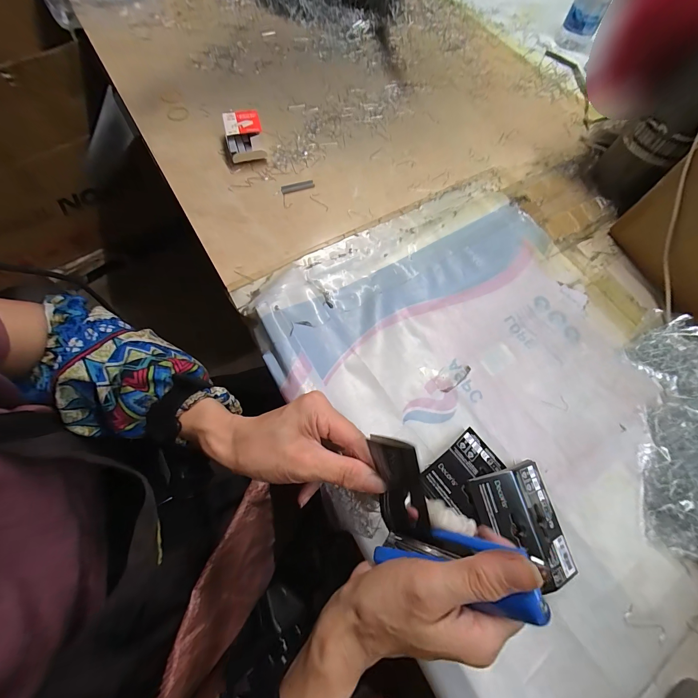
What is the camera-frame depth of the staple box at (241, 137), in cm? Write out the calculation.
Opposite edges: (238, 110), (248, 162)
Real size across the view ≈ 8.0 cm
Size in the image = √((248 - 238)² + (162 - 110)²) = 53 px
Focal length ≈ 320 px
Depth = focal length · real size / size in the image = 320 · 8.0 / 53 = 48.3 cm
